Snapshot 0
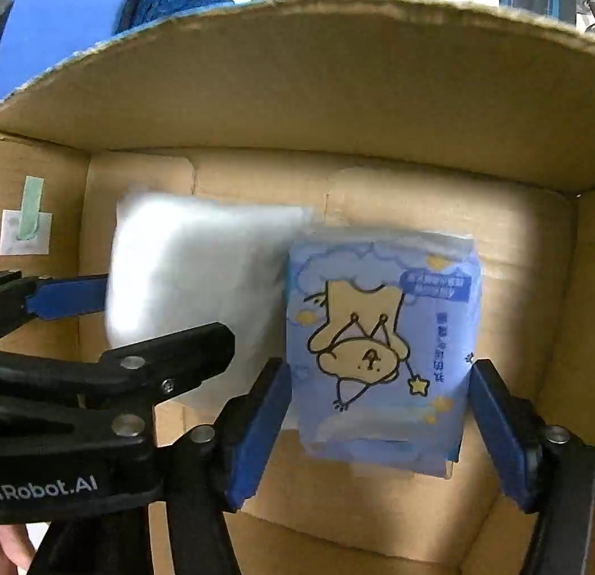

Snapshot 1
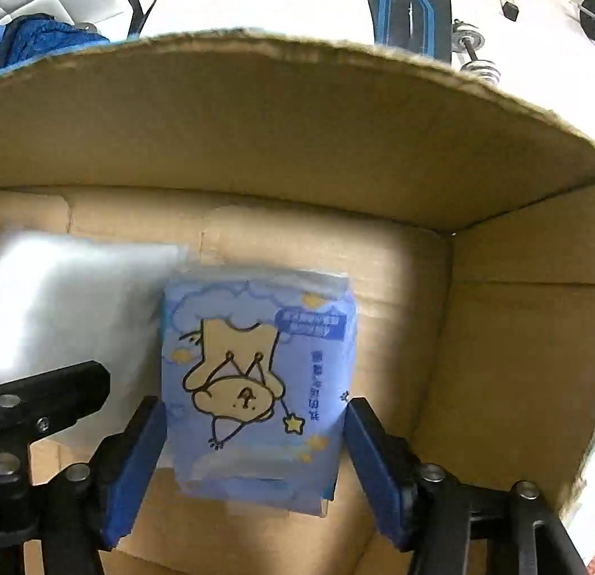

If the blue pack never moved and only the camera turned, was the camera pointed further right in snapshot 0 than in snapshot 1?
No.
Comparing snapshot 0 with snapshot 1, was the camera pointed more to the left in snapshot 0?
Yes.
